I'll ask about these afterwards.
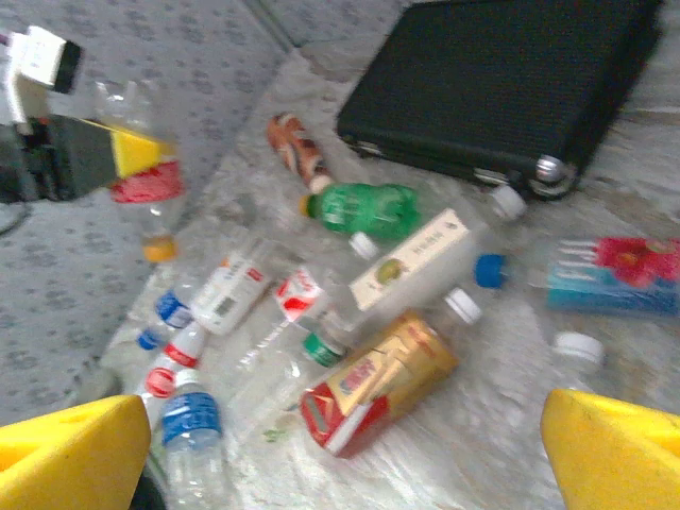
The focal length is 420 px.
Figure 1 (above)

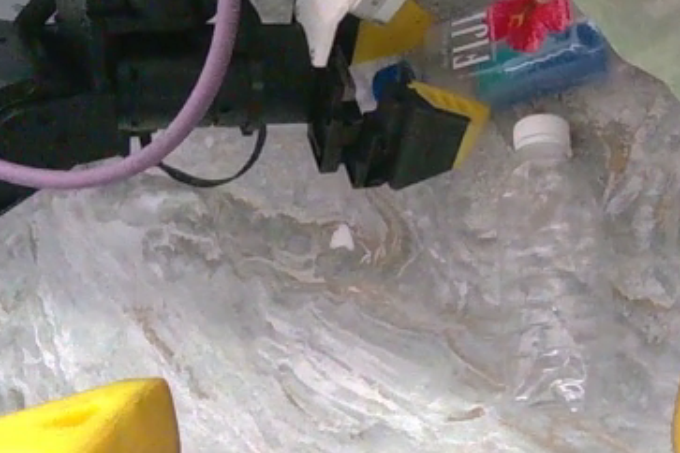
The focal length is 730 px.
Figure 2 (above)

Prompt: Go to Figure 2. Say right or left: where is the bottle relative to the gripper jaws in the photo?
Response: Right

